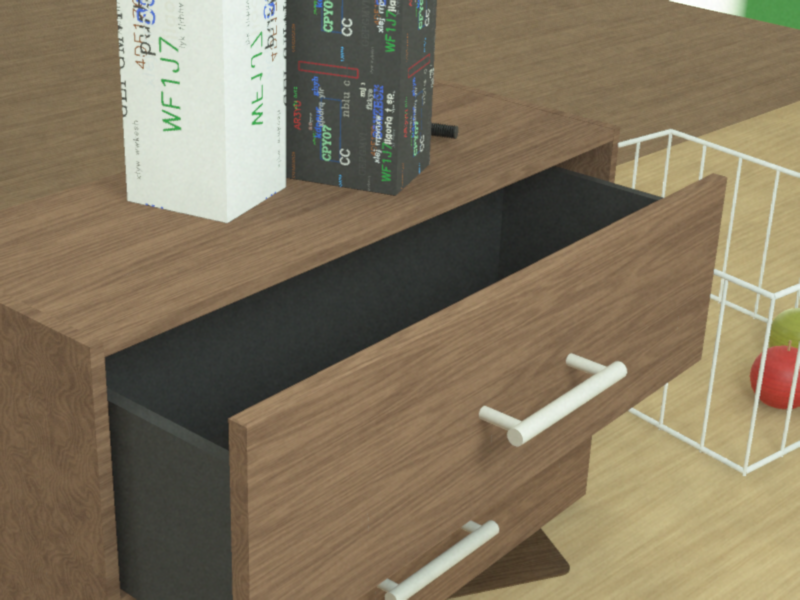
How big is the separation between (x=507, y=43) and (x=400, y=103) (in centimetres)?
443.8

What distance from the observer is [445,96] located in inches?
42.13

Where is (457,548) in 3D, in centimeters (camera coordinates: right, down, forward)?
(3.9, 16.8, 92.6)

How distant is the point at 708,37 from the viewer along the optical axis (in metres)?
5.368

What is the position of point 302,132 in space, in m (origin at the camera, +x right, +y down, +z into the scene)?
(-0.062, -0.107, 0.875)

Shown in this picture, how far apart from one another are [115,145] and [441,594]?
3180 millimetres

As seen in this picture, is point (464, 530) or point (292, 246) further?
point (464, 530)

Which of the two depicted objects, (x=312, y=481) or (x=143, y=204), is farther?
(x=143, y=204)

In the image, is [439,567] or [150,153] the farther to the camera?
[439,567]

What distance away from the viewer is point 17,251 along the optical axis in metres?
0.772

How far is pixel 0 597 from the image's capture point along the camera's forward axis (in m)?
0.816

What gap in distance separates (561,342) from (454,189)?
125mm

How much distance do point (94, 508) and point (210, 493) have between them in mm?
83

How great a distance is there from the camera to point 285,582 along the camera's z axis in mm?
689

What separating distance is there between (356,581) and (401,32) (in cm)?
32.6

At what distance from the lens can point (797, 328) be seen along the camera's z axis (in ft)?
4.417

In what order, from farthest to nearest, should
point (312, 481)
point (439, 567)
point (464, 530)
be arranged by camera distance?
1. point (464, 530)
2. point (439, 567)
3. point (312, 481)

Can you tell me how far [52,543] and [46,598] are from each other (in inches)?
1.74

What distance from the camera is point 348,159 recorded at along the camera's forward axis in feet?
2.857

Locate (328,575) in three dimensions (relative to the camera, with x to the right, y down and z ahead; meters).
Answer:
(-0.037, 0.144, 0.717)

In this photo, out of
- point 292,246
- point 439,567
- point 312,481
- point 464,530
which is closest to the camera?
point 312,481

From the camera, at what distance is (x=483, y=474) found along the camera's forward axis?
81.3 centimetres

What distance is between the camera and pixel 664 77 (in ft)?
15.847
